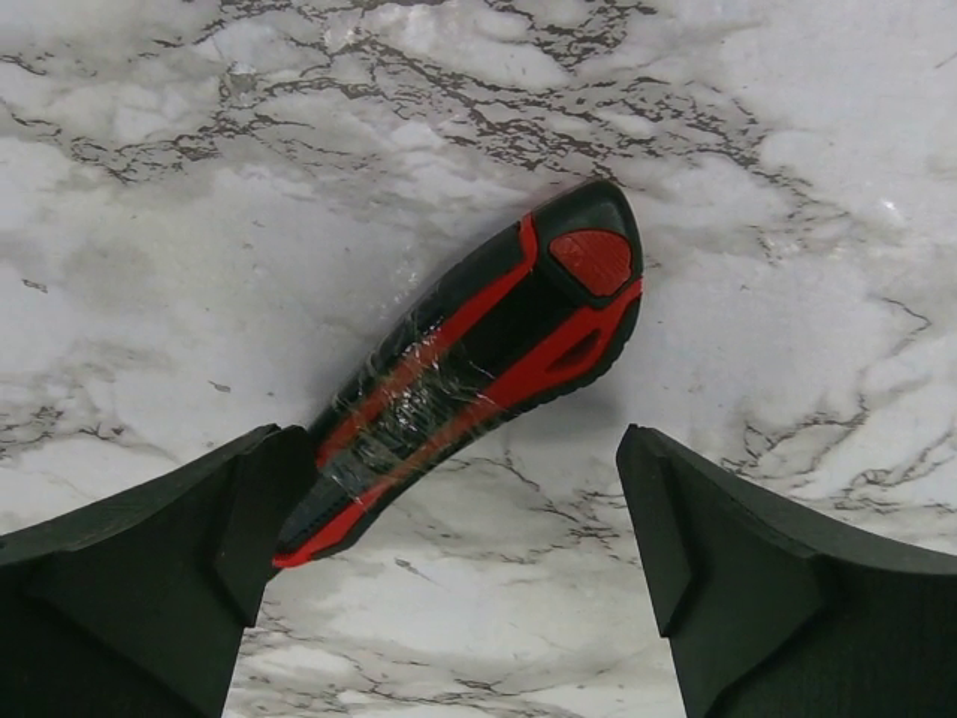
fingertips to the knife at [494, 352], forward component along the gripper's axis only?
0.3 inches.

Estimate how far the knife at [494, 352] sits to the left or right of the gripper tips.
0.4 inches to the right.

